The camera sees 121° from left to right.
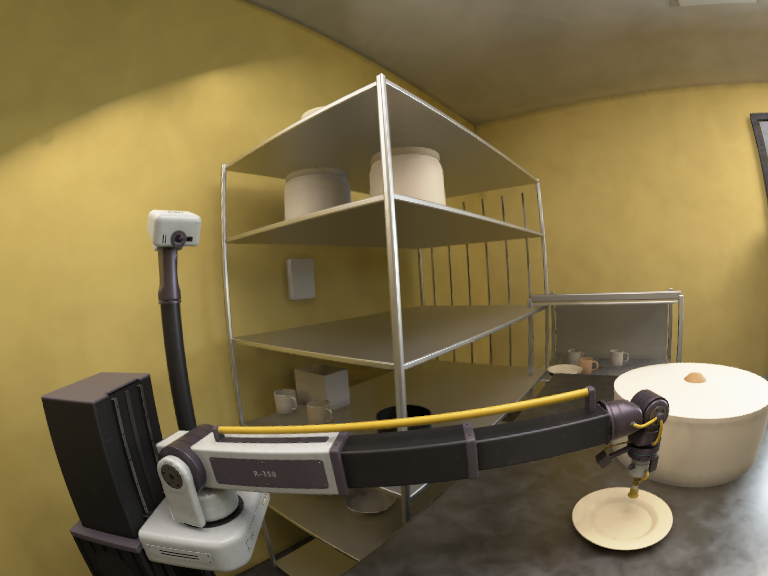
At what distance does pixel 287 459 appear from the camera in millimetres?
566

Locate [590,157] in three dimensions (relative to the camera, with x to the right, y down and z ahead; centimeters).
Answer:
(188.4, -119.0, 281.7)

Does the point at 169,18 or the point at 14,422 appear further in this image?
the point at 169,18

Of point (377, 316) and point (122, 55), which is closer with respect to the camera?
point (122, 55)

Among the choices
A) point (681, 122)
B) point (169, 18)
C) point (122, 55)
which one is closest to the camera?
point (122, 55)

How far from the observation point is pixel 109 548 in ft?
1.58

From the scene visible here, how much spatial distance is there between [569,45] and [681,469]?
8.521ft

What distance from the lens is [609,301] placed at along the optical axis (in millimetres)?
1593

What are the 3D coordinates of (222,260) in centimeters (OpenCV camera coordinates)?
(-64.5, -11.0, 135.8)

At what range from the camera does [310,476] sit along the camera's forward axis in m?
0.56

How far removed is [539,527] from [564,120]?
3432mm

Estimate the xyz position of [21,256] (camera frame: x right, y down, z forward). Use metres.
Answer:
(-1.235, -0.107, 0.802)

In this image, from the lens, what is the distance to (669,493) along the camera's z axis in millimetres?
547

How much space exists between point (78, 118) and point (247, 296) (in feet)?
3.51

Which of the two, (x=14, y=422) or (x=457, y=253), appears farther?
(x=457, y=253)

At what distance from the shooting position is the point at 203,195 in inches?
54.60

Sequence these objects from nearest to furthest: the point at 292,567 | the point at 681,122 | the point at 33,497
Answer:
the point at 33,497 < the point at 292,567 < the point at 681,122

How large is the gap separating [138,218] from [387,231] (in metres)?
1.02

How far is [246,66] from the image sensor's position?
151.2 centimetres

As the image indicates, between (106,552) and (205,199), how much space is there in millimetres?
1330

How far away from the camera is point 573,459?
81.4 centimetres

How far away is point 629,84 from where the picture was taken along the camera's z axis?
2311 millimetres

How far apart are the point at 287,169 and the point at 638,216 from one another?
2.86m
